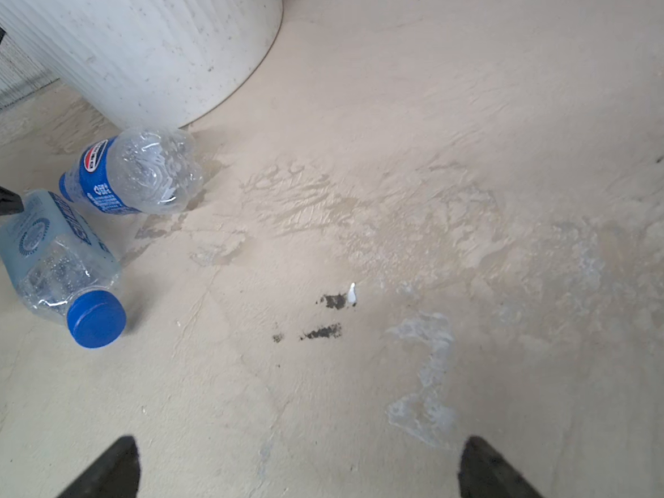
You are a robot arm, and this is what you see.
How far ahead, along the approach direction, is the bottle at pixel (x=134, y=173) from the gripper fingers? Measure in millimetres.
189 mm
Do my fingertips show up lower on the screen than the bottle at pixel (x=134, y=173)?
Yes
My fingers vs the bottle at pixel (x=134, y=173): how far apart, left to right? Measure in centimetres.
Left by 10.7 cm
